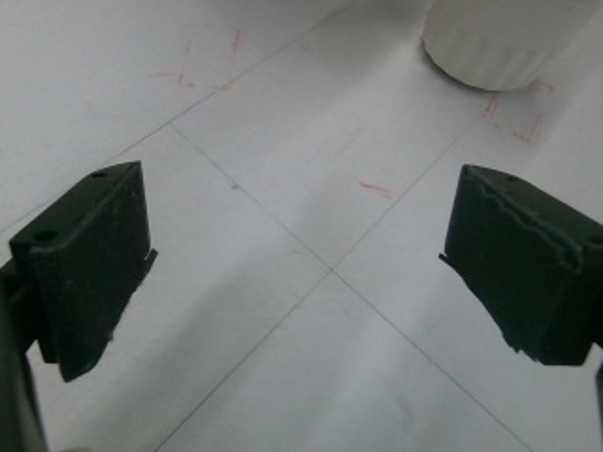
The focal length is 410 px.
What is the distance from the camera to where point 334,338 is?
0.459 ft

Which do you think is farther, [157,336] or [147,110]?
[147,110]

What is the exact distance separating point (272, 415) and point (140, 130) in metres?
0.121

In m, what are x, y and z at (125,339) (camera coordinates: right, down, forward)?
(-0.057, 0.037, 0.128)

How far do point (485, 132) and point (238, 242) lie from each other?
5.00 inches

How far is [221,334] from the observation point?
134 mm

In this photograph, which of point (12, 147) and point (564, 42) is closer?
point (12, 147)

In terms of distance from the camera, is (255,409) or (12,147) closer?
(255,409)

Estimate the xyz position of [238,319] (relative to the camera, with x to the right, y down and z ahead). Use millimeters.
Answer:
(-22, 32, 137)

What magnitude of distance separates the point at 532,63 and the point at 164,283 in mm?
180

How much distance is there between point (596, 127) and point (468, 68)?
7.1 cm

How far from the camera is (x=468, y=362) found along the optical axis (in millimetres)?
143

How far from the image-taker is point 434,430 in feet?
0.430

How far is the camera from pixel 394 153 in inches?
7.16

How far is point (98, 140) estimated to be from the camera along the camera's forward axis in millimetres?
161

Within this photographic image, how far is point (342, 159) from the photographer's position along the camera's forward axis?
0.578ft

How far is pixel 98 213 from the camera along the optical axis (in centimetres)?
7.9

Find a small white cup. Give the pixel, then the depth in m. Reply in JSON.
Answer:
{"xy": [505, 36], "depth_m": 0.176}
